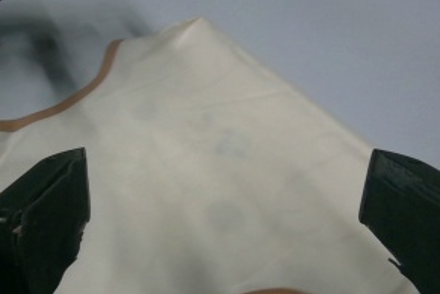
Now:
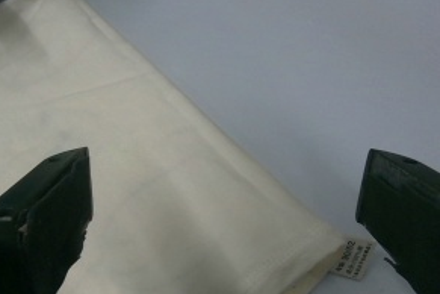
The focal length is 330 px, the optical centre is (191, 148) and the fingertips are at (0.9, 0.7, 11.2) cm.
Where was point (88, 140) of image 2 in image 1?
[249, 136]
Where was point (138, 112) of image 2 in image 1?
[287, 119]
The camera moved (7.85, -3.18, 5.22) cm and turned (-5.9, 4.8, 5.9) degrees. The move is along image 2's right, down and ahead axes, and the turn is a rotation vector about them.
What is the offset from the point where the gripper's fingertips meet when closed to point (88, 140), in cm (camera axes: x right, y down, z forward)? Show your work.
Same point in image 1: (249, 136)
Lens distortion: small
Without the rotation = (249, 136) rotated by (5.9, -4.8, -5.9) degrees = (218, 98)
Parallax in x = 218 - 88 = 130 px
Pixels from centre = 218 - 191 = 27 px
Depth = (focal length × move right - pixels from centre × move ahead) / parallax = (330 × 7.85 - 27 × 5.22) / 130 = (2590.5 - 140.94) / 130 = 2449.56 / 130 = 18.8 cm
Right of the camera = (x - centre x) × depth / focal length = (88 - 191) × 18.8 / 330 = -5.9 cm
Down from the camera = (y - centre y) × depth / focal length = (140 - 148) × 18.8 / 330 = -0.5 cm
Offset = (right, down, depth) - fingertips = (-5.9, -0.5, 18.8) - (0.9, 0.7, 11.2) = (-6.8, -1.2, 7.6) cm
Would the fingertips close on that exact spot? no
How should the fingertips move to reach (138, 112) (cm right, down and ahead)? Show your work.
Same point in image 1: (287, 119)
Lens distortion: small
Without the rotation = (287, 119) rotated by (5.9, -4.8, -5.9) degrees = (254, 77)
Parallax in x = 254 - 138 = 116 px
Pixels from centre = 254 - 191 = 63 px
Depth = (focal length × move right - pixels from centre × move ahead) / parallax = (330 × 7.85 - 63 × 5.22) / 116 = (2590.5 - 328.86) / 116 = 2261.64 / 116 = 19.5 cm
Right of the camera = (x - centre x) × depth / focal length = (138 - 191) × 19.5 / 330 = -3.1 cm
Down from the camera = (y - centre y) × depth / focal length = (112 - 148) × 19.5 / 330 = -2.1 cm
Offset = (right, down, depth) - fingertips = (-3.1, -2.1, 19.5) - (0.9, 0.7, 11.2) = (-4.0, -2.8, 8.3) cm
Would the fingertips close on that exact spot? no
